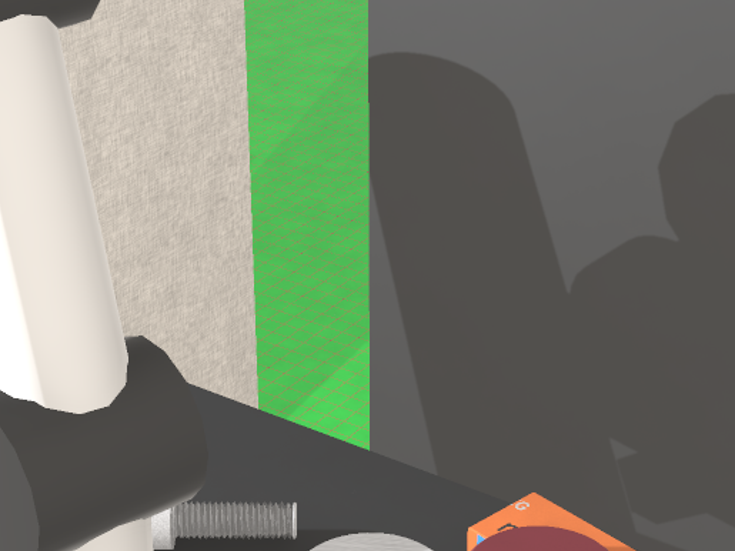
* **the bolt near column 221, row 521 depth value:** 3.3 feet.
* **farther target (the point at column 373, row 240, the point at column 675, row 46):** The point at column 373, row 240.
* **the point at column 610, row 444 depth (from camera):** 4.6 feet.
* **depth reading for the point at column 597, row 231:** 4.3 feet.
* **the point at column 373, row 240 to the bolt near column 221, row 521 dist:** 1.5 feet.
